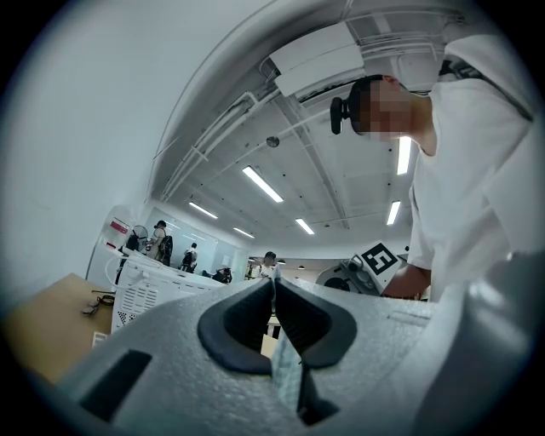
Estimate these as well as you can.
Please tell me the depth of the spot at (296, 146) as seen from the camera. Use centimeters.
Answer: Approx. 256.8 cm.
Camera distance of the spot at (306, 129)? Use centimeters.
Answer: Approx. 190.8 cm.
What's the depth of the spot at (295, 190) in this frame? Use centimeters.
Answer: Approx. 388.0 cm.
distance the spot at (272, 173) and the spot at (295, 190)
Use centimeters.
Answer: Approx. 92.9 cm.
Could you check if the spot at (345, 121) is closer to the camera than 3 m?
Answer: Yes.
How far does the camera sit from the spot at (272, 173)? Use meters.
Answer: Approx. 3.465 m.
